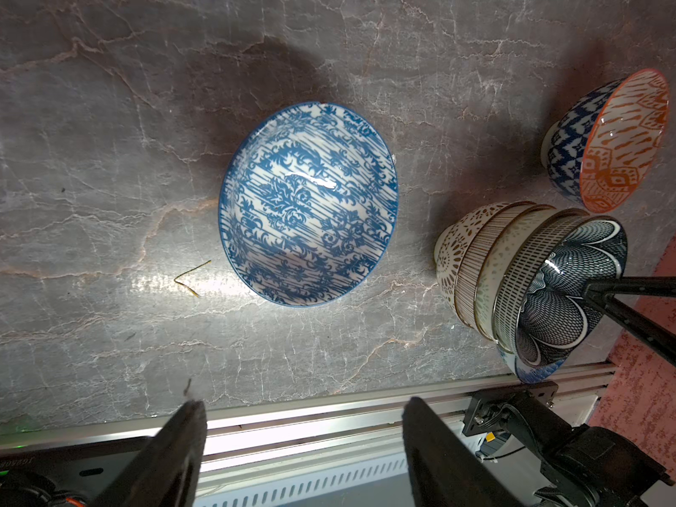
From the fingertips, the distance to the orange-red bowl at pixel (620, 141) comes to 0.421 m.
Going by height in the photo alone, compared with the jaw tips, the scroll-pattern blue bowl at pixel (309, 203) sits higher.
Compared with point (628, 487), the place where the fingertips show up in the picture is higher.
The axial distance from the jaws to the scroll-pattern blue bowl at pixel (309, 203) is 0.151 m.
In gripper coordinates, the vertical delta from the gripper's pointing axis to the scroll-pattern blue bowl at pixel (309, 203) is 0.019 m up.
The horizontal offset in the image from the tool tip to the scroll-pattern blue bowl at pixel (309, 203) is 0.005 m right.
